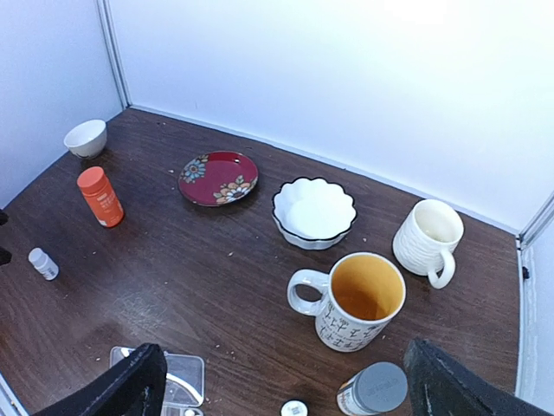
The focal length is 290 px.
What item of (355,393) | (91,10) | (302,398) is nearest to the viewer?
(355,393)

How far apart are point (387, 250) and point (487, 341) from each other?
0.776 feet

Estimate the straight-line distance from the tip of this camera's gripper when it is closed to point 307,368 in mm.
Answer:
297

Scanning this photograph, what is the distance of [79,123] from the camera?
70.8cm

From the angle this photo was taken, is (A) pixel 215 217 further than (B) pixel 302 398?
Yes

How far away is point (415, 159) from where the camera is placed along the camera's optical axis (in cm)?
55.1

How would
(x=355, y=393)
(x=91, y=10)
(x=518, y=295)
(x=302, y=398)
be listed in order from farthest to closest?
(x=91, y=10) > (x=518, y=295) > (x=302, y=398) > (x=355, y=393)

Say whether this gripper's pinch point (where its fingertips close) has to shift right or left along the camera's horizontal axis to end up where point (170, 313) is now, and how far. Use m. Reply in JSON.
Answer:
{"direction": "left", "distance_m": 0.162}

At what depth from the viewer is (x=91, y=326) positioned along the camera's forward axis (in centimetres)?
35.6

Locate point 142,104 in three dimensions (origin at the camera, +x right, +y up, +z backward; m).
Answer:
(-0.437, 0.318, -0.817)

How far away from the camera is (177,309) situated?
1.284 feet

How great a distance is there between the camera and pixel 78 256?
439 mm

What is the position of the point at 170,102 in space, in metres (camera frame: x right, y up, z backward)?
(-0.315, 0.291, -0.757)

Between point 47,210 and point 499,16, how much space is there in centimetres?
94.0

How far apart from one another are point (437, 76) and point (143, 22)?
70.9 cm

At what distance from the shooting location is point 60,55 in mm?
562

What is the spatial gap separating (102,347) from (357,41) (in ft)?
2.118

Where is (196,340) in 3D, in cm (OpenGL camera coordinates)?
(-11.5, -18.4, -36.2)

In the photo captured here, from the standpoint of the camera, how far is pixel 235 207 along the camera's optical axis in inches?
20.87

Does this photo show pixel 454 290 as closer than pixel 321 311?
No

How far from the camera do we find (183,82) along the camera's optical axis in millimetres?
691

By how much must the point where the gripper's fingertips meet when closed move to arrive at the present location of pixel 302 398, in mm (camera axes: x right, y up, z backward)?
(25, -188, -223)

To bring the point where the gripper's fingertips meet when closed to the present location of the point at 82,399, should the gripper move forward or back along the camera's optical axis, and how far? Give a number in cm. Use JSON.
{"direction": "back", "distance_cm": 4.0}

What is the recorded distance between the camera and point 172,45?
62.5 cm

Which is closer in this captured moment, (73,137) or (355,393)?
(355,393)

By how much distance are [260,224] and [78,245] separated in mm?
348

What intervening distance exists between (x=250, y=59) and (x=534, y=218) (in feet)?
2.346
